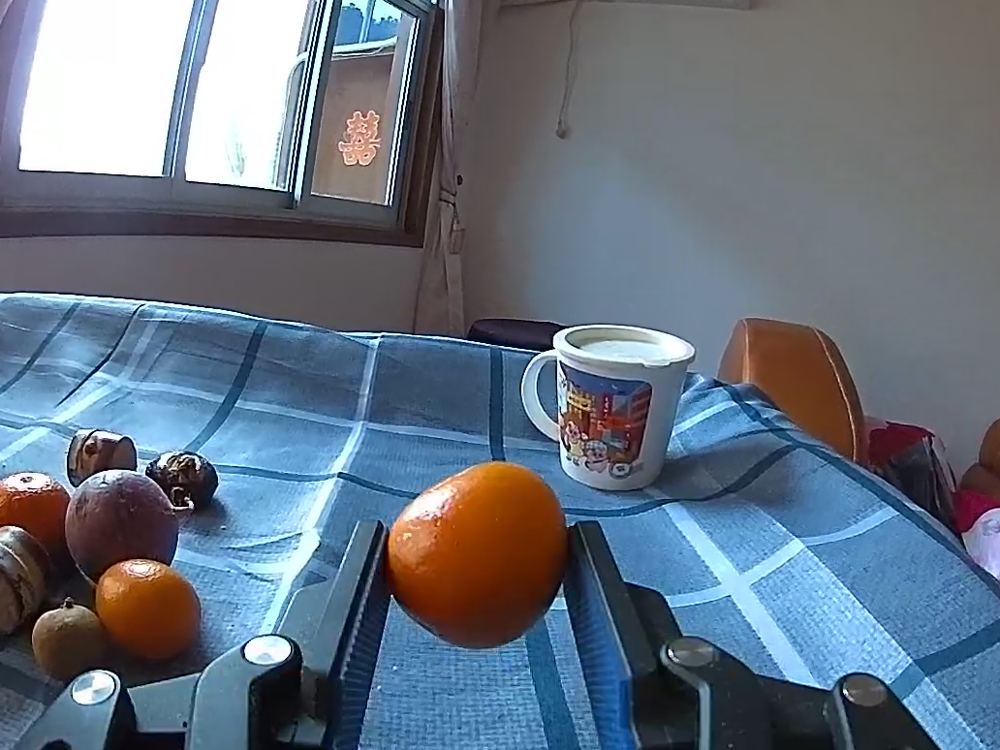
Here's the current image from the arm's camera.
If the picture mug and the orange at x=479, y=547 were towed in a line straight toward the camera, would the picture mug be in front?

no

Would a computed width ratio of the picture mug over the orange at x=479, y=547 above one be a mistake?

no

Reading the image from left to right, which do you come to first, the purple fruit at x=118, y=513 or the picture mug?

the purple fruit

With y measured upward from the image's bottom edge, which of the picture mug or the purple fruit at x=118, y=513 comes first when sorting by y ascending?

the purple fruit

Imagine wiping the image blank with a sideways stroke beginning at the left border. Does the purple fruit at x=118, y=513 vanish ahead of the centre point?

yes

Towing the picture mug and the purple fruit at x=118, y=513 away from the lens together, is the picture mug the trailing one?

no

